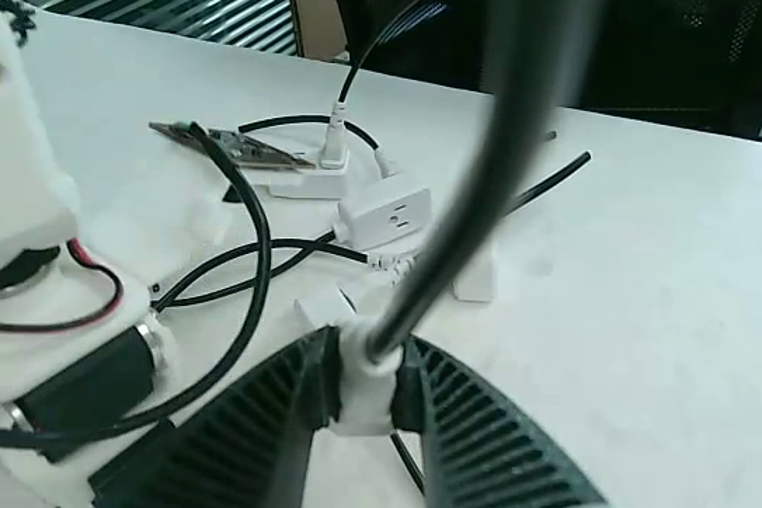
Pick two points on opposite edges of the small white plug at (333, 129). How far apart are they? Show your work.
Actual span ~ 3.5 cm
Edges: (333, 107), (333, 169)
Apparent span = 169 - 107 = 62 px
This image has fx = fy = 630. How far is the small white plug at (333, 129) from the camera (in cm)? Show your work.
Depth = focal length * actual span / apparent span = 630 * 3.5 / 62 = 35.6 cm
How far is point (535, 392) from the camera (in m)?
0.27
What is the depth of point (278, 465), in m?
0.09
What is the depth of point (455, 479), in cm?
9.0
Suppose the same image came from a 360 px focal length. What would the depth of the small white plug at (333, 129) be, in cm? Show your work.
Depth = focal length * actual span / apparent span = 360 * 3.5 / 62 = 20.3 cm
